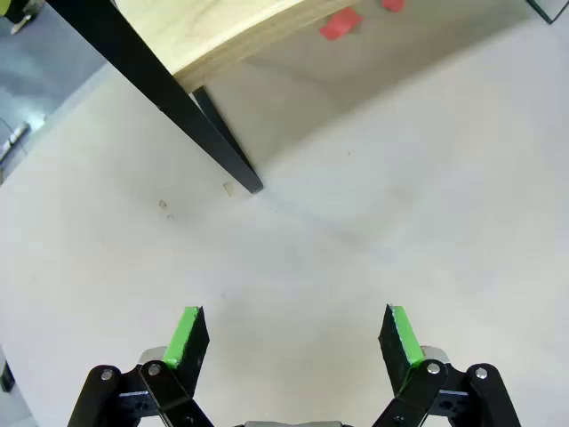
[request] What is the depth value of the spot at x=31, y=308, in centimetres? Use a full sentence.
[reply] In camera coordinates, the spot at x=31, y=308 has a depth of 26.6 cm.
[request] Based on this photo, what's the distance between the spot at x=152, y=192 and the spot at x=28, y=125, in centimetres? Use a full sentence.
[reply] distance from the spot at x=152, y=192 to the spot at x=28, y=125 is roughly 23.4 cm
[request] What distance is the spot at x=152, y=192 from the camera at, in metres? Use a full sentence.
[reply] The distance from the camera to the spot at x=152, y=192 is 0.262 m.
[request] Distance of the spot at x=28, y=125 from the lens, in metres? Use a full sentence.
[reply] The range from the camera to the spot at x=28, y=125 is 0.301 m.
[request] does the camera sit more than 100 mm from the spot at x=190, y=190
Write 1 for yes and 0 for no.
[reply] 1
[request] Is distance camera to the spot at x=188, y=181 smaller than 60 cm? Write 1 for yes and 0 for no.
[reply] 1
